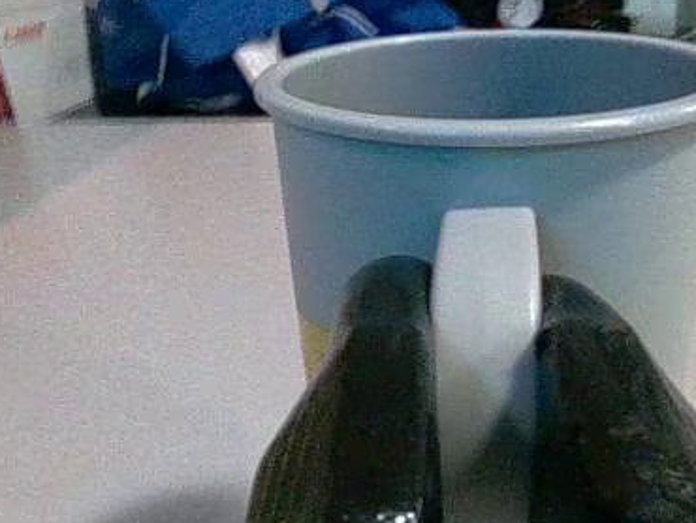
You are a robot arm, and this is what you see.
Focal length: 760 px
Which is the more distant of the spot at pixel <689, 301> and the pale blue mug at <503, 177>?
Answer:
The spot at pixel <689, 301> is more distant.
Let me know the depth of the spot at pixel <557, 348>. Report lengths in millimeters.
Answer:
Looks like 72 mm.
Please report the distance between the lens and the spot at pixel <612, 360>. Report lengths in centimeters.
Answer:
6.9 cm or so.
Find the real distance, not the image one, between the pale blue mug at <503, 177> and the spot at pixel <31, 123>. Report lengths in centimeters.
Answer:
Somewhere around 72.2 cm.
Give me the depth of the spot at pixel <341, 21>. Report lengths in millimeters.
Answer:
I'd say 720 mm.
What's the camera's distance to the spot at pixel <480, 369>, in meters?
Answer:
Maybe 0.077 m.
